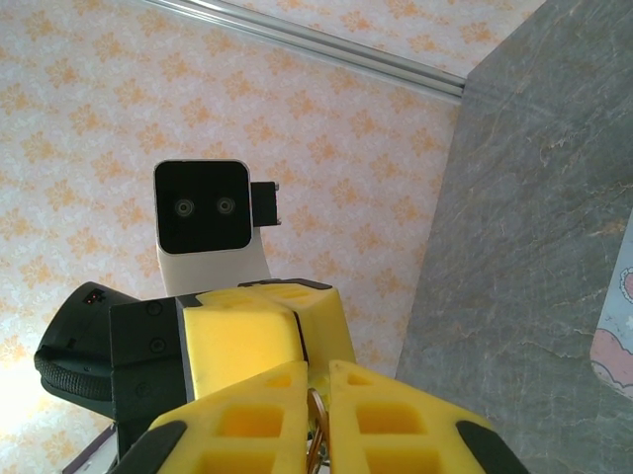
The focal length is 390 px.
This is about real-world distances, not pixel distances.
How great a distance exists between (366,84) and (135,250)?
0.54 meters

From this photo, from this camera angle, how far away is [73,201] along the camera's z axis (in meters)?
0.69

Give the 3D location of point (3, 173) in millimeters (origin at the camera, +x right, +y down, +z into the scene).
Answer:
(-562, -107, 679)

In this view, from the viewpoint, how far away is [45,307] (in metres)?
0.67

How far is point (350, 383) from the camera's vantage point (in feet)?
0.26

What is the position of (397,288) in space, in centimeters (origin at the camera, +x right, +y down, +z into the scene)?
(14.6, 10.5, 73.8)

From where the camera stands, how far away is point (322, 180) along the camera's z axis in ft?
2.41

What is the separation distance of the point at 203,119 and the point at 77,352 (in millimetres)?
587

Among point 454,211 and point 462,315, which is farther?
point 454,211

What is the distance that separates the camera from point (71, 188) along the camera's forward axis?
688 mm

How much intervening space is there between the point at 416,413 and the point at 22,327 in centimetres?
81.7

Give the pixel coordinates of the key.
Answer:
(318, 424)

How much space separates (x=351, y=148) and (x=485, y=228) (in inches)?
13.21

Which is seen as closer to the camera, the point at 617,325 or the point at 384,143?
the point at 617,325

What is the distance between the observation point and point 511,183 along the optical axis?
45.5 cm

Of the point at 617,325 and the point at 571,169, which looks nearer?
the point at 617,325

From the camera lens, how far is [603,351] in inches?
7.46

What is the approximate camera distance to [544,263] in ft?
1.19
